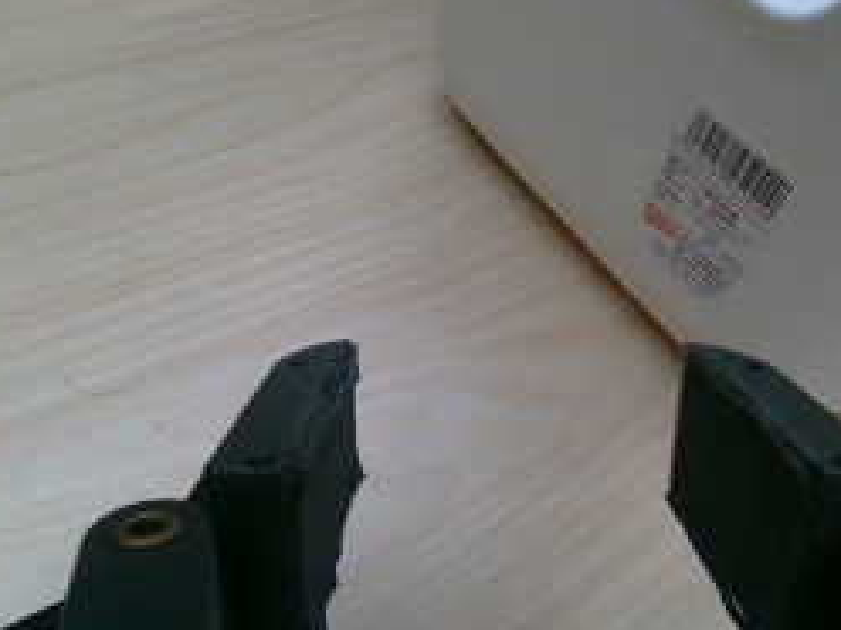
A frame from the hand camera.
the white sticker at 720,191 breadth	26 mm
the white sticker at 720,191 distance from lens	145 mm
